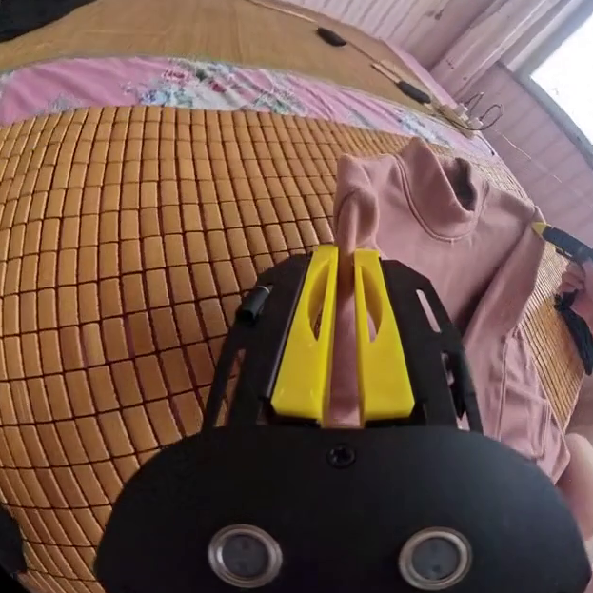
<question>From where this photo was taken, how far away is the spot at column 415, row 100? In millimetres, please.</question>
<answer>It's 702 millimetres away.</answer>
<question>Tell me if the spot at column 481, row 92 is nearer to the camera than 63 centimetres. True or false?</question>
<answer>False.</answer>
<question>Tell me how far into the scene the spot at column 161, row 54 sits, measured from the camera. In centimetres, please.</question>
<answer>Maybe 35.9 centimetres.</answer>
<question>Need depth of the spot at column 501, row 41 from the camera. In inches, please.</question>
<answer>It's about 29.4 inches away.</answer>
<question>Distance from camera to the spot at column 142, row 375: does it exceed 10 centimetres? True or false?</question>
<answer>True.</answer>
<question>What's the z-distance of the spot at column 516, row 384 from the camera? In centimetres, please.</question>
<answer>It's roughly 33.8 centimetres from the lens.</answer>
